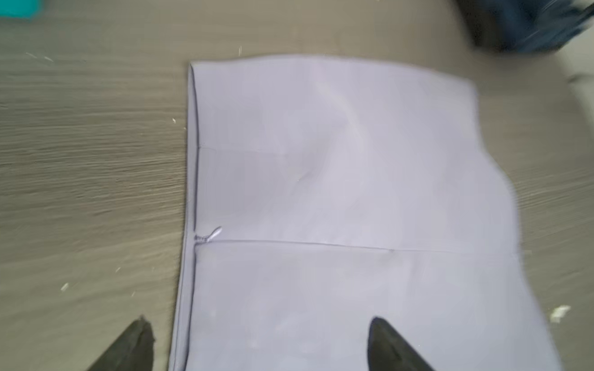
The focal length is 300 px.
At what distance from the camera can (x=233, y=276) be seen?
26.5 centimetres

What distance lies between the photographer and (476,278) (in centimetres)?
38.4

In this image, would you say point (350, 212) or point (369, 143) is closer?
point (350, 212)

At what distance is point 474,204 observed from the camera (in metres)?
0.417

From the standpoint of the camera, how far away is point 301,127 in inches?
13.27

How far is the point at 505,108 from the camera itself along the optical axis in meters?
0.506

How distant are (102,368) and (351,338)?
0.870 ft

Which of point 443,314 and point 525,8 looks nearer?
point 443,314

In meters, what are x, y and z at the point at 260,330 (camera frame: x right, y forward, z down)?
(-0.033, 0.265, 0.115)

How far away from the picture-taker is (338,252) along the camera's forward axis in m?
0.316

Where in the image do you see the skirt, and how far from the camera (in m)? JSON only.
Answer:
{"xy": [350, 188], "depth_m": 0.343}

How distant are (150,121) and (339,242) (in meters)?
0.217

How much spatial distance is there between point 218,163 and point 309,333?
16.8cm

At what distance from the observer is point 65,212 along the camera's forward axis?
220 millimetres

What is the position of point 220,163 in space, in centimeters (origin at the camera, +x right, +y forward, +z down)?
(-7.5, 28.6, -2.1)

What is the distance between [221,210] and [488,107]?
0.432 meters

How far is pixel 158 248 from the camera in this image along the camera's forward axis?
0.799 ft

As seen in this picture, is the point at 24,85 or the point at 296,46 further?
the point at 296,46
